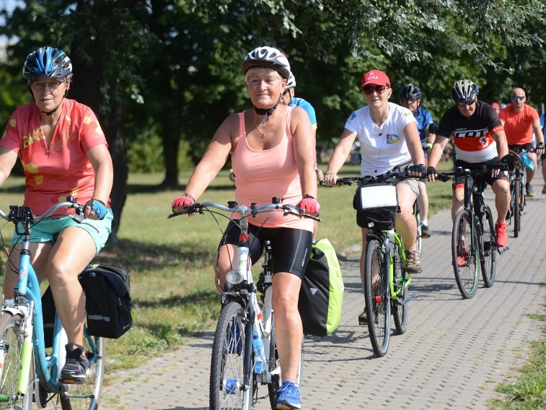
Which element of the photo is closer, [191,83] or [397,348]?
[397,348]

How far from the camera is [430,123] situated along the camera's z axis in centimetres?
2192

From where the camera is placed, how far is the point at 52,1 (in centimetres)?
3135

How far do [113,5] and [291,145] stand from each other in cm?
1387

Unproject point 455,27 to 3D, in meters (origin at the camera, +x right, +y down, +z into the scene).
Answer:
(2.31, -2.24, 20.64)

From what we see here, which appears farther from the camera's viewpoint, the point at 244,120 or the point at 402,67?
the point at 402,67

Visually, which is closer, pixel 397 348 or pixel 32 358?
pixel 32 358

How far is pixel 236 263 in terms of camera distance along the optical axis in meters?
8.46

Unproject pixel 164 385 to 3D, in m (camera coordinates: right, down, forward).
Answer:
(-0.74, 1.23, 11.08)

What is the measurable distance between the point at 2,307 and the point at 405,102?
40.5ft

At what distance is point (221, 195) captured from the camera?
196 feet

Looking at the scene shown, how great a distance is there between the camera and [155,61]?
60.7 metres

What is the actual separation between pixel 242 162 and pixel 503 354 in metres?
3.72

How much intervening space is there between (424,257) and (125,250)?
7.55 metres

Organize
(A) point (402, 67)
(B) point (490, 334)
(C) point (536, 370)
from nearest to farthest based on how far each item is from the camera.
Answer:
1. (C) point (536, 370)
2. (B) point (490, 334)
3. (A) point (402, 67)

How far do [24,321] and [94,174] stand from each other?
5.03 feet

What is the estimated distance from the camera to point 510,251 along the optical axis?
70.1 feet

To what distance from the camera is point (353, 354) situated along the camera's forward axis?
1232cm

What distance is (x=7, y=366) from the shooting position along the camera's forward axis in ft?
25.8

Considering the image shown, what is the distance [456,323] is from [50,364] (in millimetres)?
5789

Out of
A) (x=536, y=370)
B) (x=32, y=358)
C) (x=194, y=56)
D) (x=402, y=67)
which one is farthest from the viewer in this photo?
(x=194, y=56)

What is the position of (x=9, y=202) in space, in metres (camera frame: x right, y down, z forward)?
(-9.68, -0.09, 59.61)

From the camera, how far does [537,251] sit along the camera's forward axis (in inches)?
836
